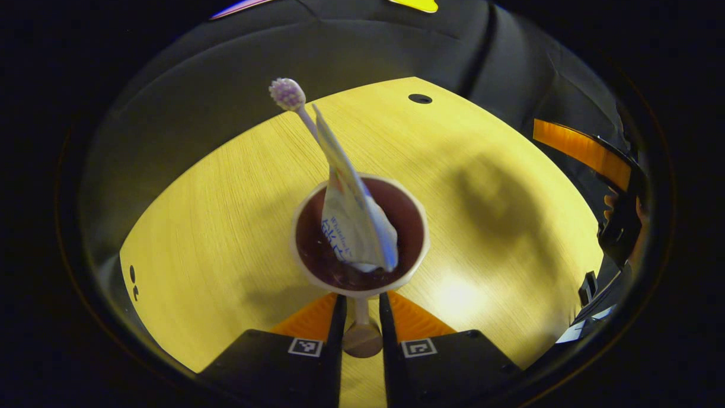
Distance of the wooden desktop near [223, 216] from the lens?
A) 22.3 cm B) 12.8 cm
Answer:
A)
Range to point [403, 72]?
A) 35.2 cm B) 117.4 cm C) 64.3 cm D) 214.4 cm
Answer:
A)
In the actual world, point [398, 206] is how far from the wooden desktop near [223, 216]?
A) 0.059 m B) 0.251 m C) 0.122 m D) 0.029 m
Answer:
B)
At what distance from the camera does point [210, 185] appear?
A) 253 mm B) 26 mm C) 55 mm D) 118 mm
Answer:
A)
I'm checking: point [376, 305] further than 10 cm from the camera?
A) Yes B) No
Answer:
A)
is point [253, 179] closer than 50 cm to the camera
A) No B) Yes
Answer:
B)
